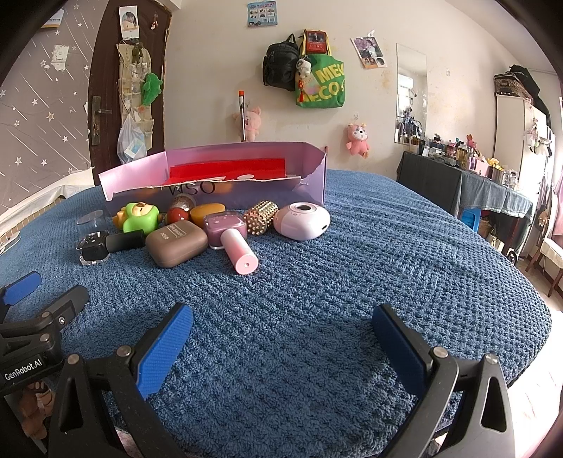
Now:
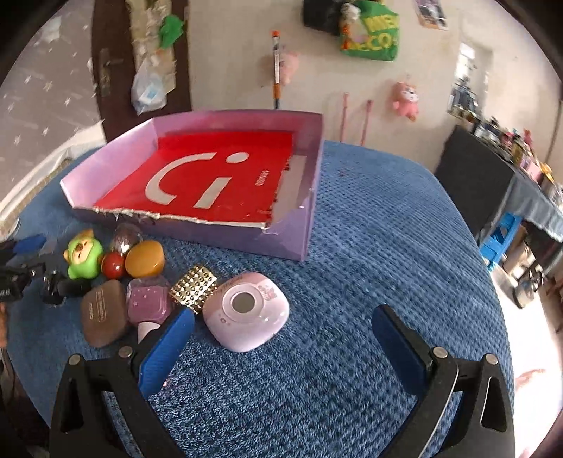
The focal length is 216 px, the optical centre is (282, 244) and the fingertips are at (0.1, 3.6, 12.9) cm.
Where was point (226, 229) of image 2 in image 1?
[275, 184]
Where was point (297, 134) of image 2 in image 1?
[287, 158]
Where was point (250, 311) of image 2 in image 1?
[310, 210]
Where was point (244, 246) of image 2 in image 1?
[283, 200]
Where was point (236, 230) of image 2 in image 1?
[282, 183]
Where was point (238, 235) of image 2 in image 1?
[281, 188]
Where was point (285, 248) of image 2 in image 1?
[311, 197]
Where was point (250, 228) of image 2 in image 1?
[292, 179]
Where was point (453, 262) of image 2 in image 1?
[418, 208]
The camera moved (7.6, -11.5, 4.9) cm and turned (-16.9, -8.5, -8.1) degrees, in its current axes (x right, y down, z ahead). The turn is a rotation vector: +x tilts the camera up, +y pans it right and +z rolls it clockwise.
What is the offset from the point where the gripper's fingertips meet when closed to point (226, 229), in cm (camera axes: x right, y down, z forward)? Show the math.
In image 1: (275, 184)
Lens distortion: small
Corrected for the turn = (275, 184) rotated by (16.9, 8.5, 8.1) degrees = (323, 108)
Disparity in y = 108 - 229 = -121 px
Pixels from centre = 108 - 244 = -136 px
Depth = (focal length * move down - pixels from centre * move ahead) / disparity = (216 * (-11.5) - (-136) * 4.9) / (-121) = (-2484 - (-666.4)) / (-121) = -1817.6 / (-121) = 15.0 cm
Right of the camera = (x - centre x) * depth / focal length = (226 - 282) * 15.0 / 216 = -3.9 cm
Down from the camera = (y - centre y) * depth / focal length = (229 - 244) * 15.0 / 216 = -1.0 cm
From the fingertips = (right, down, depth) - fingertips = (-3.9, -1.0, 15.0) - (0.1, 3.6, 12.9) = (-4.0, -4.6, 2.1) cm
Is that point where the fingertips would close? no
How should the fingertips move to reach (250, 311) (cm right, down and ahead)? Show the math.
In image 1: (310, 210)
Lens distortion: small
Corrected for the turn = (310, 210) rotated by (16.9, 8.5, 8.1) degrees = (358, 145)
Disparity in y = 145 - 311 = -166 px
Pixels from centre = 145 - 244 = -99 px
Depth = (focal length * move down - pixels from centre * move ahead) / disparity = (216 * (-11.5) - (-99) * 4.9) / (-166) = (-2484 - (-485.1)) / (-166) = -1998.9 / (-166) = 12.0 cm
Right of the camera ~ -1.8 cm
Down from the camera ~ 3.9 cm
From the fingertips = (right, down, depth) - fingertips = (-1.8, 3.9, 12.0) - (0.1, 3.6, 12.9) = (-1.9, 0.3, -0.9) cm
Is that point where the fingertips would close? yes
